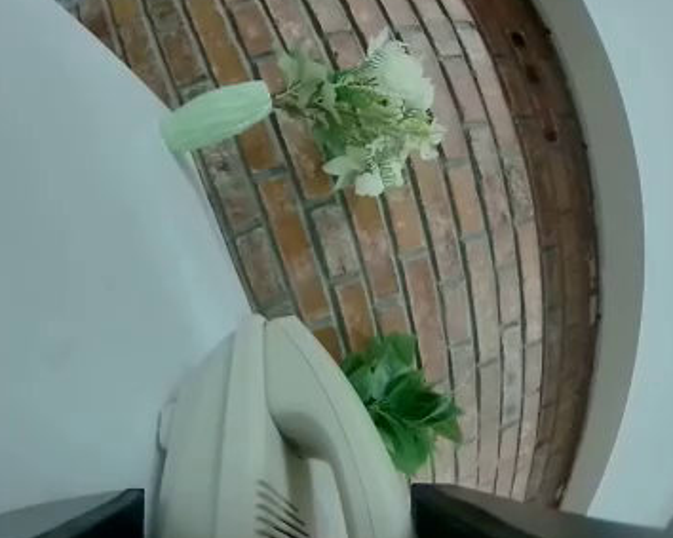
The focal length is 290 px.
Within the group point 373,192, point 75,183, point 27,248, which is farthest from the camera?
point 373,192

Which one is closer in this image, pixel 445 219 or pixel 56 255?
pixel 56 255

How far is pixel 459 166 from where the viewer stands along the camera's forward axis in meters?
0.48

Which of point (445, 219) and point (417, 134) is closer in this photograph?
point (417, 134)

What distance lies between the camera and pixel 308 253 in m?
0.45

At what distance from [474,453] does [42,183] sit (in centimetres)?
78.9

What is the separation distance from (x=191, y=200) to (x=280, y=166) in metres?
0.15

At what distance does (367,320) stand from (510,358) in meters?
0.32

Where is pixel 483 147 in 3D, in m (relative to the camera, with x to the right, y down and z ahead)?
(0.249, -0.213, 0.483)

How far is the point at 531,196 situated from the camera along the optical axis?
1.668ft

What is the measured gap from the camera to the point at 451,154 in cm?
47.5

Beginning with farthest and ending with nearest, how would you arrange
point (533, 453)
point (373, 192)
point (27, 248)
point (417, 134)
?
point (533, 453), point (373, 192), point (417, 134), point (27, 248)

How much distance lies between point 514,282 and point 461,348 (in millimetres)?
160

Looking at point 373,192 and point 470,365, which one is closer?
point 373,192

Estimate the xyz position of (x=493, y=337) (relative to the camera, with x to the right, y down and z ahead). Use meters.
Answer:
(0.304, 0.116, 0.522)

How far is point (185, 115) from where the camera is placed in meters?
0.29

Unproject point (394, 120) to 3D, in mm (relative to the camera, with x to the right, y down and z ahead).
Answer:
(60, -151, 294)

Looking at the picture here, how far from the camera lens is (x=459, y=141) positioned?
47.5 centimetres

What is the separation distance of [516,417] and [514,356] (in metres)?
0.16

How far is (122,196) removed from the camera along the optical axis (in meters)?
0.16

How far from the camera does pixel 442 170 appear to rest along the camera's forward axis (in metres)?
0.47

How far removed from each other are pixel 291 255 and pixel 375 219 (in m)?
0.14

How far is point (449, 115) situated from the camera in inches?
18.43
